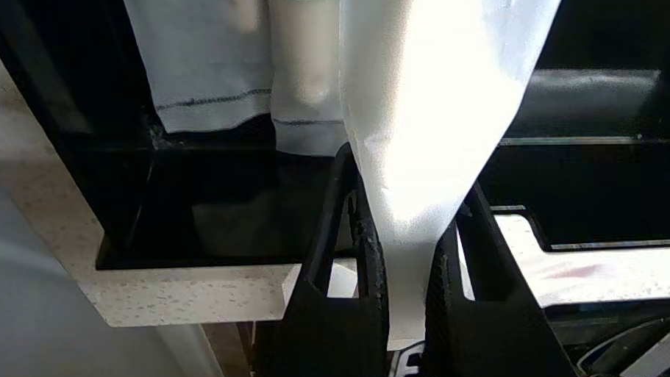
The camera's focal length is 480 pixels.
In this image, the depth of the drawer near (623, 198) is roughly 14.9 centimeters.
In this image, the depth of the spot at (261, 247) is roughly 13.9 centimeters.
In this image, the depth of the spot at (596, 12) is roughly 13.6 centimeters.
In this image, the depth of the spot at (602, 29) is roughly 14.0 centimeters.
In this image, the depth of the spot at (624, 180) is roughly 15.4 centimeters.
